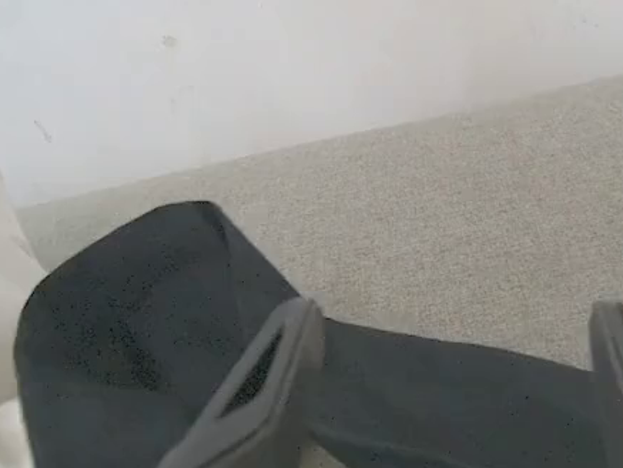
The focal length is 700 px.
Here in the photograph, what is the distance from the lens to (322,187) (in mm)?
408

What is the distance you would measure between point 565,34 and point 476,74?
0.256 feet

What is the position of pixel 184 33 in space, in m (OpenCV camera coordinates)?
(-0.092, -0.150, 0.555)

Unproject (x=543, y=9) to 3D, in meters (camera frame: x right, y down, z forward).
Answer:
(0.180, -0.177, 0.527)

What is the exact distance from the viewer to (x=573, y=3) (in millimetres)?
522

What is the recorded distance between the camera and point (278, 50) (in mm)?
560

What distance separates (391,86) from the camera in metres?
0.574

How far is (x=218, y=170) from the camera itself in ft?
1.530

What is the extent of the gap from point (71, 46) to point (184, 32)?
83 mm

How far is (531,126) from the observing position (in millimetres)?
411

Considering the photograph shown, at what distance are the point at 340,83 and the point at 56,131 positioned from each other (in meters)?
0.229

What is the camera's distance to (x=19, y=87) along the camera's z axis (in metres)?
0.589

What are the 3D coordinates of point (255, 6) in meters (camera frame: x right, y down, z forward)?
(-0.040, -0.169, 0.538)

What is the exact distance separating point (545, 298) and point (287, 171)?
0.202m

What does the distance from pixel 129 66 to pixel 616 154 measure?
37.9cm

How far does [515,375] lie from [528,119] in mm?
229

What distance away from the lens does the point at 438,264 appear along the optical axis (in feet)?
1.046

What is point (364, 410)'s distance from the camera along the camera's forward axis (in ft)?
0.796
